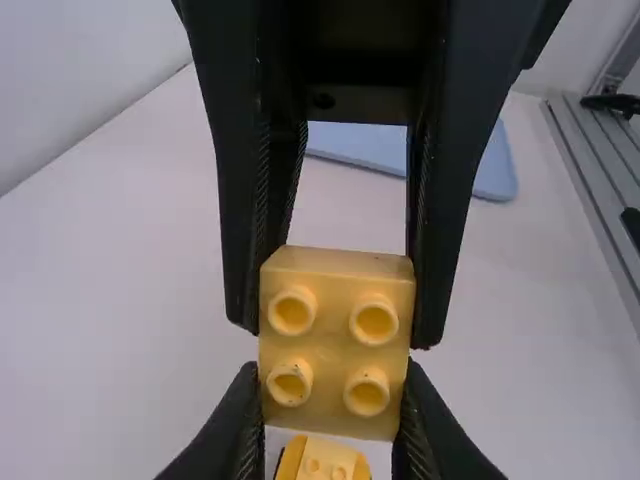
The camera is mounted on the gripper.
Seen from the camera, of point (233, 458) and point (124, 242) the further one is point (124, 242).
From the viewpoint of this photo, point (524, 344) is 361 mm away.
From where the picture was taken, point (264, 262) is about 83 mm away.
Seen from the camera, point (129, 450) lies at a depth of 256 mm.
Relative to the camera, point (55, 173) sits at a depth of 450 mm.
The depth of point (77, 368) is 290 mm.
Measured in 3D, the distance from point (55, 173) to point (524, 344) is 538 mm.
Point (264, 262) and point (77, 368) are 286 mm apart.
